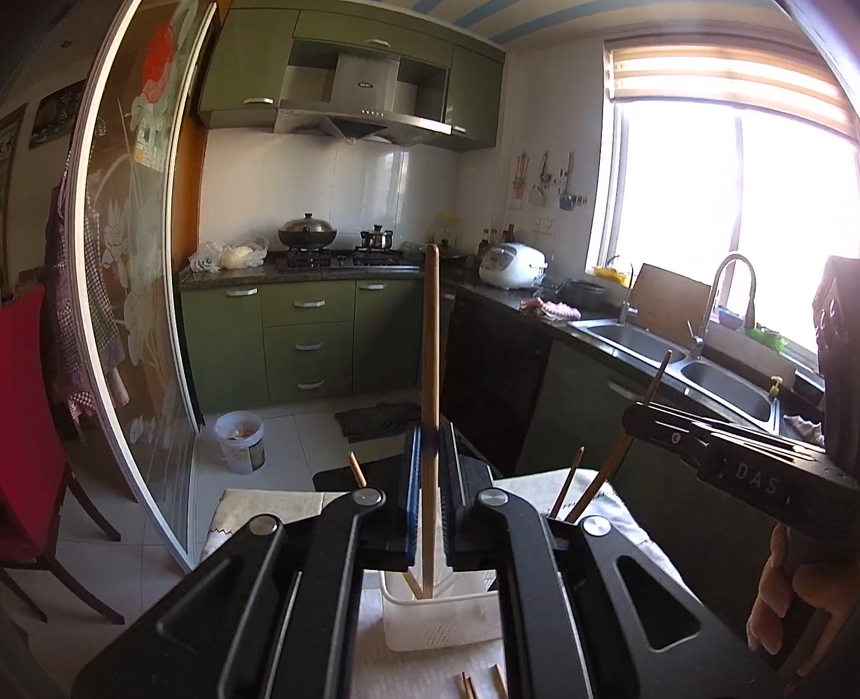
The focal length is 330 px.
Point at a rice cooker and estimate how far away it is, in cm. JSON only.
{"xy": [509, 265], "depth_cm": 143.3}
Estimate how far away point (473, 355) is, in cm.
144.9
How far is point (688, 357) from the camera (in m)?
0.906
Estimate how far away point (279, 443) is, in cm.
149.3
